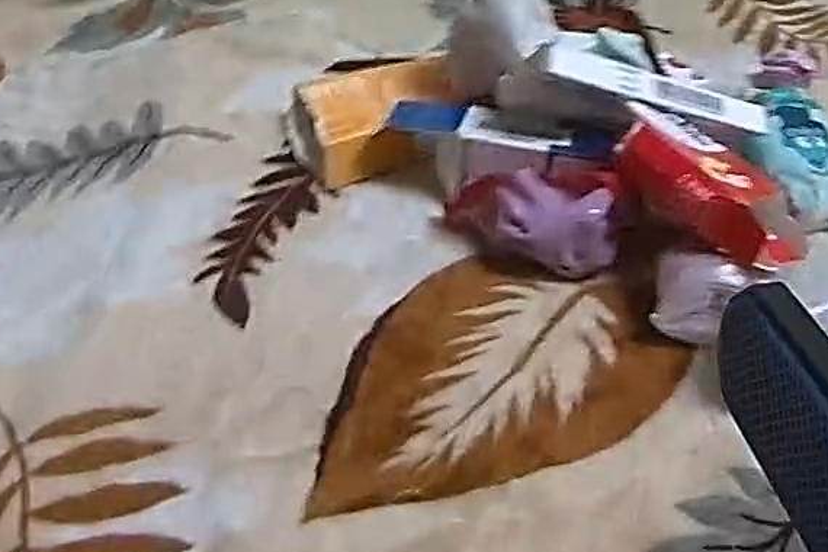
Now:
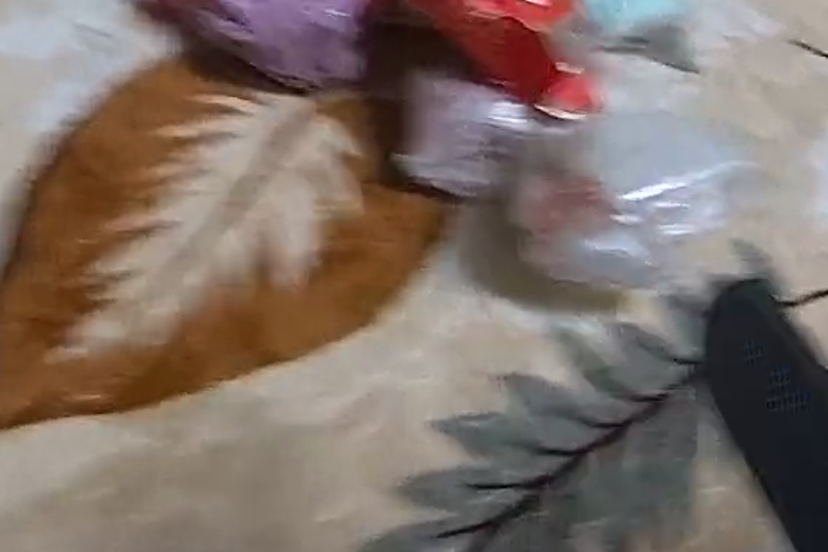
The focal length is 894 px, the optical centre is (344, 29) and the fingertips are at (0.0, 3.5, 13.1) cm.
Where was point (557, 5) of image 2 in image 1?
[763, 188]
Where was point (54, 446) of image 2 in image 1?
[380, 524]
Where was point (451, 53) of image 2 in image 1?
[683, 235]
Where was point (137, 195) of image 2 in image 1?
[446, 356]
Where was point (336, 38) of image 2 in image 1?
[596, 234]
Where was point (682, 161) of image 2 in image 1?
out of view
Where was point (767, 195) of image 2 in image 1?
out of view
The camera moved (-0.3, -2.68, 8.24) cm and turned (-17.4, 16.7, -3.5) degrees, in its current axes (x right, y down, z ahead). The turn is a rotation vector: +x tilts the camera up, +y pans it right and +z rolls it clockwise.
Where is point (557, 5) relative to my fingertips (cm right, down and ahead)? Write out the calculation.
In image 1: (763, 188)
Lens distortion: too large to triangulate
Depth by eye ≈ 26.6 cm
Right of the camera ≈ 6.5 cm
Down from the camera ≈ -0.7 cm
From the fingertips = (right, down, depth) - fingertips = (6.5, -0.7, 26.6) - (0.0, 3.5, 13.1) = (6.5, -4.2, 13.5) cm
Between the fingers? no
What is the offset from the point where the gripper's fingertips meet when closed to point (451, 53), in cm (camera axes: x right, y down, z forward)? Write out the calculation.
In image 1: (683, 235)
Lens distortion: too large to triangulate
Depth by eye ≈ 27.2 cm
Right of the camera = (x - centre x) · depth / focal length = (451 - 344) · 27.2 / 894 = 3.3 cm
Down from the camera = (y - centre y) · depth / focal length = (53 - 29) · 27.2 / 894 = 0.7 cm
From the fingertips = (right, down, depth) - fingertips = (3.3, 0.7, 27.2) - (0.0, 3.5, 13.1) = (3.3, -2.8, 14.1) cm
Between the fingers? no
